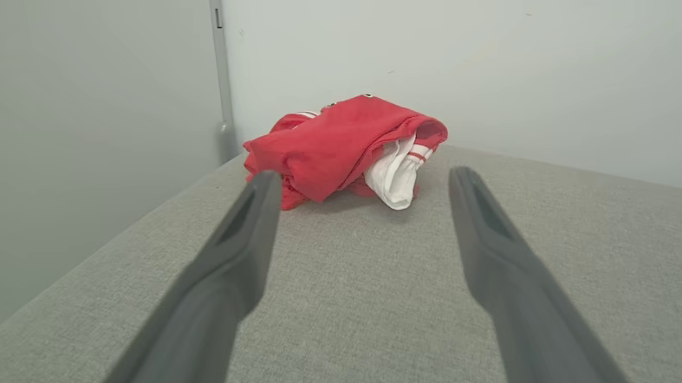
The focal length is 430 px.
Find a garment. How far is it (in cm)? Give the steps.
Position in the image: (323, 148)
Opposite edges: (250, 152), (431, 152)
Size in pixels = 431 − 250 = 181 px
True size ≈ 16.0 cm
Distance from the camera = focal length × true size / size in pixels = 430 × 16.0 / 181 = 38.0 cm
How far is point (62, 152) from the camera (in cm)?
56.1
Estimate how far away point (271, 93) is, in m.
0.829
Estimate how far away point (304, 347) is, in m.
0.259
